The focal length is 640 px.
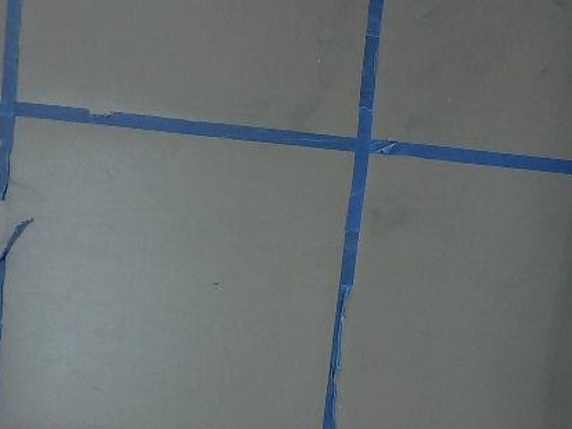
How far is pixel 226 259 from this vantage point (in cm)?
46.7

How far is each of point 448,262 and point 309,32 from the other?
19.2 cm

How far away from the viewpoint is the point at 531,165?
17.65 inches

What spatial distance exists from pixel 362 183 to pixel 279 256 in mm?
80

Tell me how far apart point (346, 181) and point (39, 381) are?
0.264 meters

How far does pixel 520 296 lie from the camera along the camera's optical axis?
460mm

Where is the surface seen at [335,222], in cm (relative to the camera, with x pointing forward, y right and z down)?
(46.0, 3.6, 0.5)

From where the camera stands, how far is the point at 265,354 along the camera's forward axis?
473 mm

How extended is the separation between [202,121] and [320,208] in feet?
0.337

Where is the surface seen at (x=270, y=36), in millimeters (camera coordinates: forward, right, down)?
(448, -10, -124)

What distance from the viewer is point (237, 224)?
46.4 centimetres

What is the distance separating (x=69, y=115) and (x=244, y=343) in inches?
7.95

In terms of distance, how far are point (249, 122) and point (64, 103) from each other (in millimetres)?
128

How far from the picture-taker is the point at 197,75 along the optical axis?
45.4 cm

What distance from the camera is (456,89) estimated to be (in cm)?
44.6

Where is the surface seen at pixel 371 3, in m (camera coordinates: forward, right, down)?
(0.443, 0.060, -0.147)

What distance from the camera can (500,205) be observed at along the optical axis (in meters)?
0.453

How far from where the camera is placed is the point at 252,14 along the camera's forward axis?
447 mm
